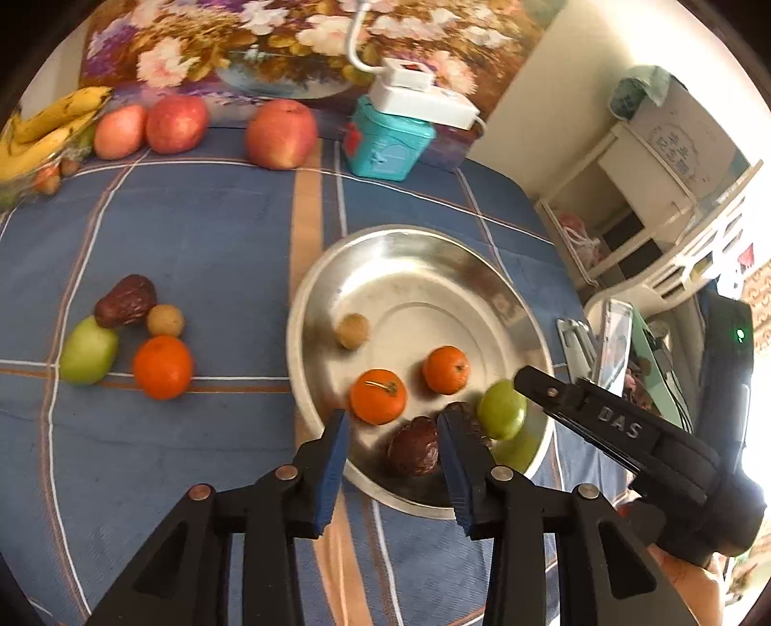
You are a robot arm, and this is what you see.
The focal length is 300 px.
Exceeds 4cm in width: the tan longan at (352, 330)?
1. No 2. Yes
1. No
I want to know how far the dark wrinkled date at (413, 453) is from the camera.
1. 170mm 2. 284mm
1. 170mm
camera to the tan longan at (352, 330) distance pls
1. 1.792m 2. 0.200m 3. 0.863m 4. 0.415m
2. 0.200m
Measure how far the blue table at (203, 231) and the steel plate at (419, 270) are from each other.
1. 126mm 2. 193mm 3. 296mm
2. 193mm
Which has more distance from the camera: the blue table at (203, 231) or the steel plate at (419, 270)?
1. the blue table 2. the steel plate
2. the steel plate
